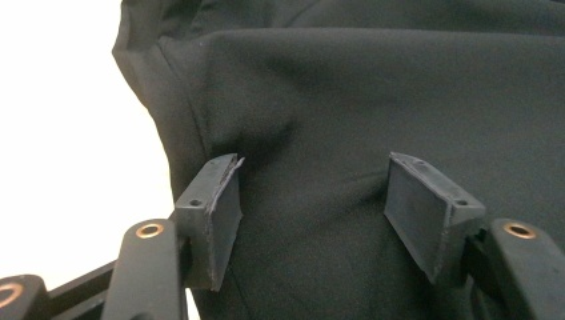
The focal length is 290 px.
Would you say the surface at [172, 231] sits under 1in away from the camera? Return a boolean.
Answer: false
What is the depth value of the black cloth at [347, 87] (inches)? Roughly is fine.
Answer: 6in
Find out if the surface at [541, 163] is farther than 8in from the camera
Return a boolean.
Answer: false
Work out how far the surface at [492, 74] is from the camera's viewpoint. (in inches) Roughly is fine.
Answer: 6in
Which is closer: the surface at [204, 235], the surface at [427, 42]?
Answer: the surface at [204, 235]
